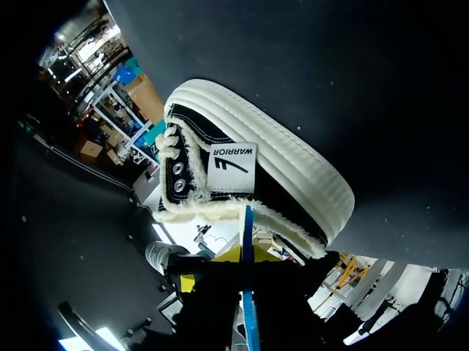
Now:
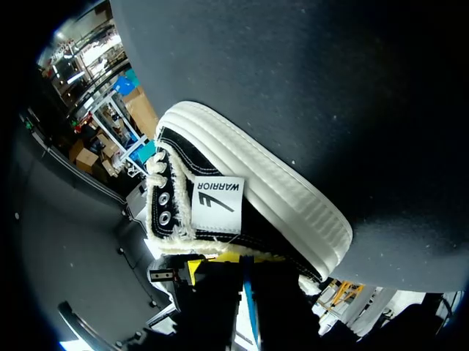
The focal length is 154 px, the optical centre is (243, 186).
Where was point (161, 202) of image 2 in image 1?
[175, 172]
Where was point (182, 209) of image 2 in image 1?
[197, 175]
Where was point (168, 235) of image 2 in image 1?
[183, 199]
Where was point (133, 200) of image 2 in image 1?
[140, 186]
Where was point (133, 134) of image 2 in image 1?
[136, 121]
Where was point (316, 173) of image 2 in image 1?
[320, 140]
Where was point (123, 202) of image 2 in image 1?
[130, 190]
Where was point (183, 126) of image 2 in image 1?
[194, 101]
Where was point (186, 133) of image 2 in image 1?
[197, 107]
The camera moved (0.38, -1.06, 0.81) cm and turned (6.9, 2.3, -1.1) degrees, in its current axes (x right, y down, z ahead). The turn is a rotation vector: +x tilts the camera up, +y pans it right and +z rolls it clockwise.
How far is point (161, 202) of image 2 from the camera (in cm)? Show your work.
In image 1: (175, 172)
Lens distortion: too large to triangulate
Estimated depth ≈ 11.2 cm
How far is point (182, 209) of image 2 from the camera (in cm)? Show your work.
In image 1: (197, 175)
Lens distortion: too large to triangulate
Estimated depth ≈ 10.2 cm
